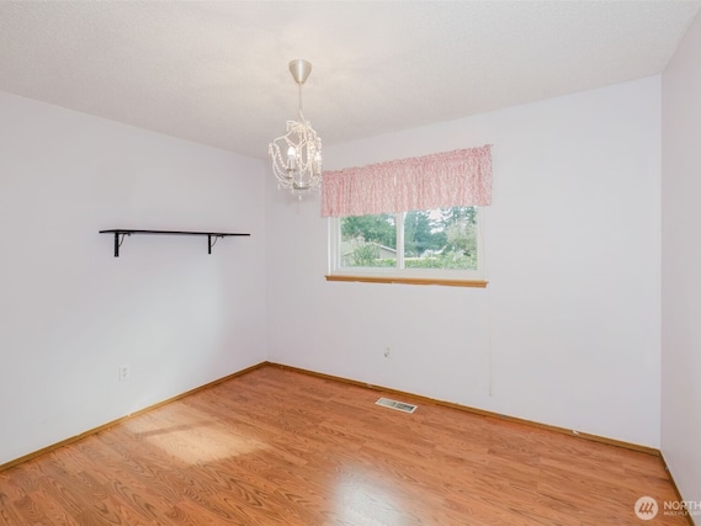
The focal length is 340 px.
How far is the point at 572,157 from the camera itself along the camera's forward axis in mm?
2411

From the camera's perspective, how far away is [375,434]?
8.37 feet

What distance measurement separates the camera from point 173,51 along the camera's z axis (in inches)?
71.7

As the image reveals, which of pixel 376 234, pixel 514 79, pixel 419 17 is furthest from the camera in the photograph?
pixel 376 234

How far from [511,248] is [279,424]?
7.67ft

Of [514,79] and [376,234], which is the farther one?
[376,234]

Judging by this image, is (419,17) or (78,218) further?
(78,218)

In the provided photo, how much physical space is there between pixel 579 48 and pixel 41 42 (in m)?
2.84

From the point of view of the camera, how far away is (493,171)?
273 cm

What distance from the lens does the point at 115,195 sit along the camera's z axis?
9.15 ft

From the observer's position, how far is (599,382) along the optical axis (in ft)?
7.75

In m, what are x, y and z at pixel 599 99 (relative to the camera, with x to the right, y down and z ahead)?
(1.72, -1.13, 2.31)

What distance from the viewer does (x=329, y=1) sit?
4.80ft

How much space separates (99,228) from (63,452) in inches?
64.7

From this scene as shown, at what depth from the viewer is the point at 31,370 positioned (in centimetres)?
236

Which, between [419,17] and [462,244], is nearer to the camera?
[419,17]

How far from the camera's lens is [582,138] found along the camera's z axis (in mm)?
2374

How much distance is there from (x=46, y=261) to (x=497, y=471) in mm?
3353

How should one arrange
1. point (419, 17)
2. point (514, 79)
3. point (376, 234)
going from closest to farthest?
point (419, 17) < point (514, 79) < point (376, 234)

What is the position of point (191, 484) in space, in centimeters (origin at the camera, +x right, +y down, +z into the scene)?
(-95, 133, 203)

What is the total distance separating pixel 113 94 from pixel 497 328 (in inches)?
129

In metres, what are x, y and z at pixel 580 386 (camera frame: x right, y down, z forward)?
(1.67, 0.89, 2.43)

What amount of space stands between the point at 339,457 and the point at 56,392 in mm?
2110
